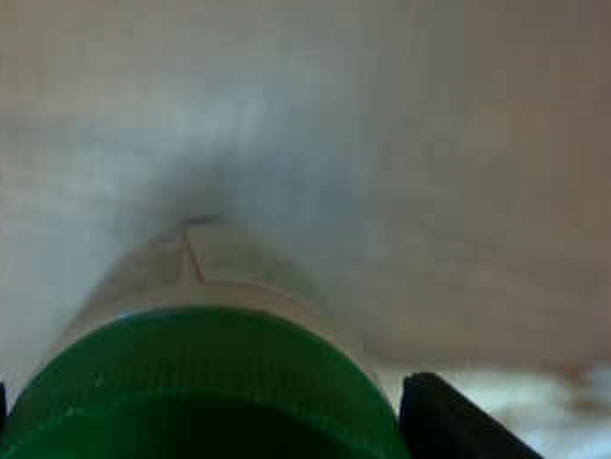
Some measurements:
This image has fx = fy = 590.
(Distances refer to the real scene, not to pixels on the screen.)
Prompt: Next, the distance between the spot at pixel (x=349, y=47) and the spot at pixel (x=586, y=105). Roughly is fine.
Response: 81 millimeters.

Prompt: How far are the spot at pixel (x=234, y=24) and the spot at pixel (x=79, y=155) from each other? Roughly is fine.
Response: 65 millimeters.

Prompt: what depth is the spot at pixel (x=326, y=195) at
Roughly is fine.
Response: 188 millimeters.

Prompt: which one is more distant the spot at pixel (x=90, y=378) or the spot at pixel (x=586, y=105)
Response: The spot at pixel (x=586, y=105).

Prompt: Judging from the image, how far is the spot at pixel (x=387, y=285) from the spot at pixel (x=90, y=378)? Roughly is fine.
Response: 135 millimeters.

Prompt: Depth to the spot at pixel (x=234, y=24), please. Roughly is fine.
Response: 182 millimeters.

Prompt: How far does the camera sit from the spot at pixel (x=387, y=285)? Roughly is fine.
Response: 193 millimeters.

